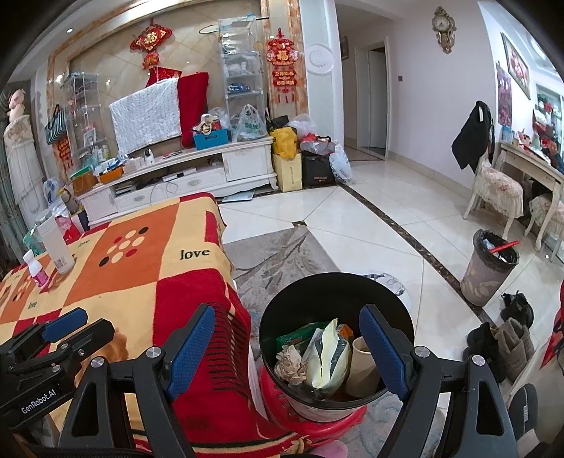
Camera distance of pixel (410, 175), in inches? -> I'd estimate 86.9 in.
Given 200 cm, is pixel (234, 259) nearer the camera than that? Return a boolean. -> true
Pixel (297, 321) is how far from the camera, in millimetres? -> Looks like 360 mm.
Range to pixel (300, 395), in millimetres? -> I'd estimate 187 mm.
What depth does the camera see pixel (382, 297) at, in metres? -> Looks like 0.298 m.
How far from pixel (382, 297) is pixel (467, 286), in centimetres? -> About 87.9 cm.
